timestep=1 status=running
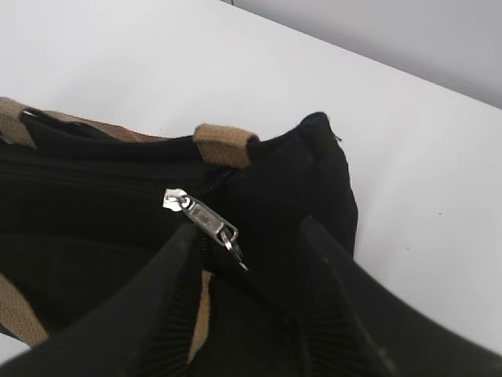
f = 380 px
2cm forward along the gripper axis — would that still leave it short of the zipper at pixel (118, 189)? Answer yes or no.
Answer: Yes
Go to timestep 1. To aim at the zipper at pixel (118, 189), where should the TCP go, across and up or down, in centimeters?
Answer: 5 left and 0 up
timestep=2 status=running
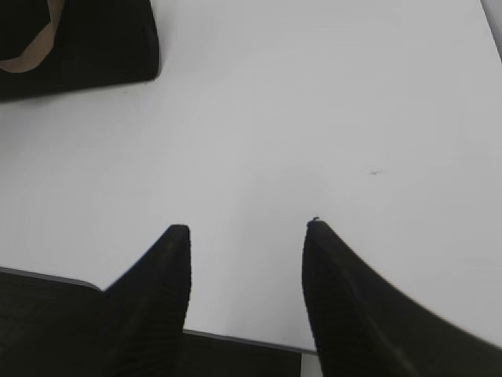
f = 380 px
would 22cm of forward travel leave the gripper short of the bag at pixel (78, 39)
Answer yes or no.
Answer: Yes
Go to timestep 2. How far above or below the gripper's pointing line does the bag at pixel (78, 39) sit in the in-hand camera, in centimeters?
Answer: 4 up
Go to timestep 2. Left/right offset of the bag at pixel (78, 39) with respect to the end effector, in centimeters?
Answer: 16 left
